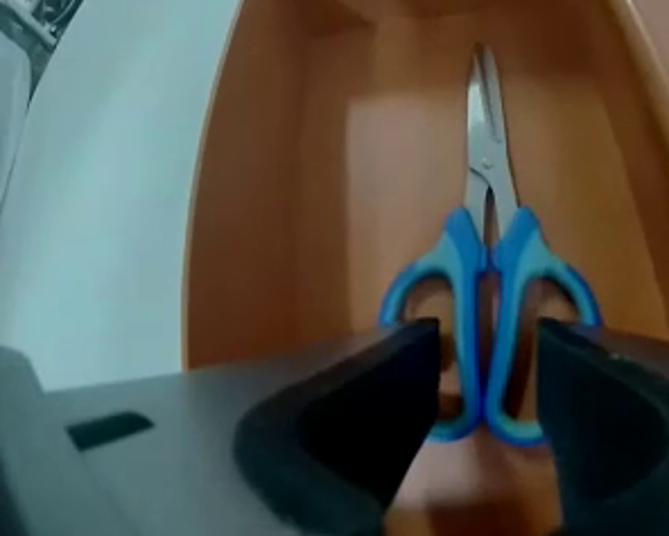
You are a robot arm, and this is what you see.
Compute the norm of the vector from the spot at <563, 268> to the open orange box at pixel <288, 175>. No need to be exact. Don't use digits. Eleven centimetres.
Given the spot at <609, 263> and the spot at <392, 16>, return the one farther from the camera. The spot at <392, 16>.
I'm wondering how far the spot at <502, 64> is from the spot at <426, 279>. No need to be exact. Don't use digits. Ten centimetres.
What's the as-the-crow-flies distance from the spot at <532, 439> to the spot at <392, 16>? No need to be exact. Don't use digits. Nineteen centimetres.
